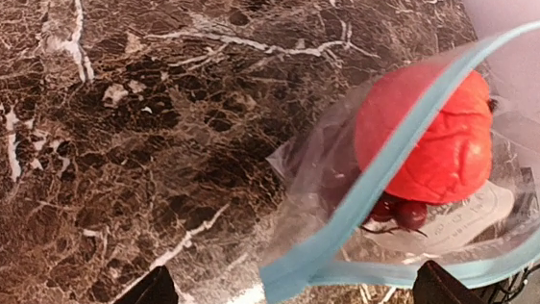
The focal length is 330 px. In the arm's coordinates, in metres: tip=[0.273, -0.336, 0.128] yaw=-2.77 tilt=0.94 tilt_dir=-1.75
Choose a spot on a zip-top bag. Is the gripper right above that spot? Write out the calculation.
Zip-top bag: pixel (447, 161)
Going straight down, the gripper lands at: (186, 253)
Gap right in the image ≈ 0.061 m
Gap up in the image ≈ 0.041 m
Image right, in the arm's axes = (cos(yaw), sin(yaw)) = (cos(-2.77), sin(-2.77)) = (-0.932, -0.363)
Image up, in the arm's axes = (-sin(yaw), cos(yaw)) = (0.363, -0.932)
Move = gap right × image right + gap up × image up = 0.061 × (-0.932, -0.363) + 0.041 × (0.363, -0.932) = (-0.042, -0.060) m
Goal = tip + move = (0.273, -0.336) + (-0.042, -0.060) = (0.231, -0.396) m
Length of the move = √((-0.042)² + (-0.060)²) = 0.073 m
Lined up (within 0.02 m)? 0.073 ≥ 0.02, so no
